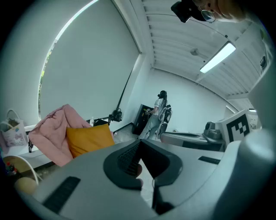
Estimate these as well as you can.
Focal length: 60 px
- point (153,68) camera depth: 229.9 centimeters
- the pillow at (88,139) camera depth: 49.0 centimeters
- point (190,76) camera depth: 193.7 centimeters
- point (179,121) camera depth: 221.7 centimeters
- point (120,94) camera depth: 167.0 centimeters
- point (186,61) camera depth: 144.4 centimeters
